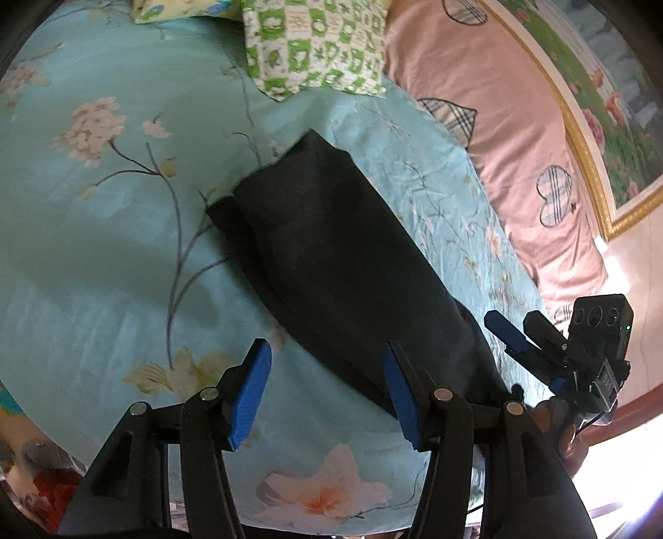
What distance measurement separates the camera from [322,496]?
0.392ft

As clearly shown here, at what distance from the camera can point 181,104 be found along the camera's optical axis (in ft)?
0.506

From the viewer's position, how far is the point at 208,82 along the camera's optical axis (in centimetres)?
18.2

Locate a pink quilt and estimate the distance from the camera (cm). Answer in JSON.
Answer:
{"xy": [497, 125], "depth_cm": 42.9}

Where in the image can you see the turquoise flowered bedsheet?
[103,249]

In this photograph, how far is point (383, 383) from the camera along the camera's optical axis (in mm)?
165

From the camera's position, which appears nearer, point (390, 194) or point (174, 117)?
point (174, 117)

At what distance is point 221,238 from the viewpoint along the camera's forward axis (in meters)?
0.146

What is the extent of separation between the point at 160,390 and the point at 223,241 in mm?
94

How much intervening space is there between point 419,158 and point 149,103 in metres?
0.435

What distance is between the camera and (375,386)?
16.5cm

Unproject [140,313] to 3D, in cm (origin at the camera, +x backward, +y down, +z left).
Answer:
(-10.2, 1.8, 9.3)

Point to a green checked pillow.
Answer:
(314,46)

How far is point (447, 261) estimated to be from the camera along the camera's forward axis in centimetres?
33.8

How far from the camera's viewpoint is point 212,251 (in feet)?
0.457

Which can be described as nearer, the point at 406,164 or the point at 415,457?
the point at 415,457

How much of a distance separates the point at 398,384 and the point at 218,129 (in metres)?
0.218

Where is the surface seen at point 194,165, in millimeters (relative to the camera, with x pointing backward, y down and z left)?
(-149, -78, 91)

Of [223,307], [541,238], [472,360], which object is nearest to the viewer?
[223,307]

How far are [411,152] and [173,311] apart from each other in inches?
17.67
